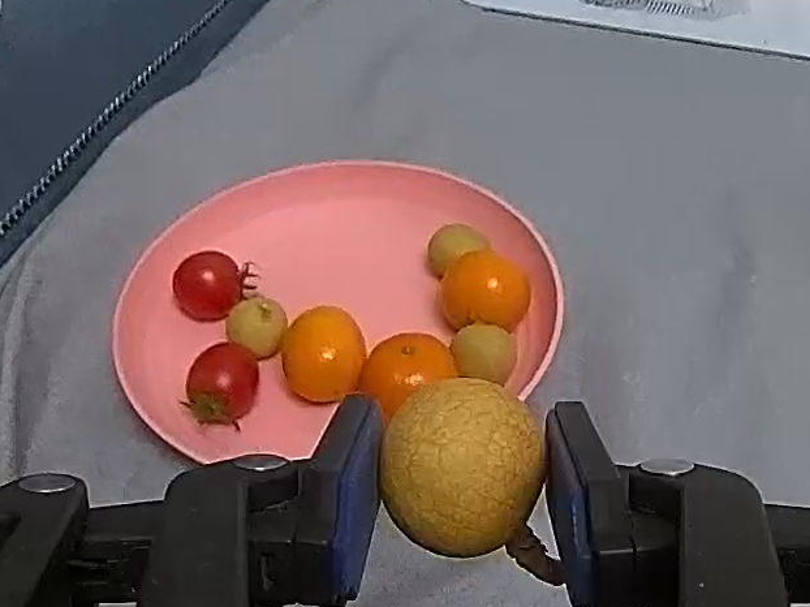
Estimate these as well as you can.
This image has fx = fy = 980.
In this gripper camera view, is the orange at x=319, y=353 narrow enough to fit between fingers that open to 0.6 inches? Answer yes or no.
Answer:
no
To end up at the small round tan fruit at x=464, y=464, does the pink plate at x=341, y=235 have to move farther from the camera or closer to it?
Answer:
closer
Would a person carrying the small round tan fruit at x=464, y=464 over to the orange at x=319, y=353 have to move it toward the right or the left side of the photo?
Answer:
left
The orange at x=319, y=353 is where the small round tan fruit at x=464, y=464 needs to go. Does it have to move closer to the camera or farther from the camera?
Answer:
farther
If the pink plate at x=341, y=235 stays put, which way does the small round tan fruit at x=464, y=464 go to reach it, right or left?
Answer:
left
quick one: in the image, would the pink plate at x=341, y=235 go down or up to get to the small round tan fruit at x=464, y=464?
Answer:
down
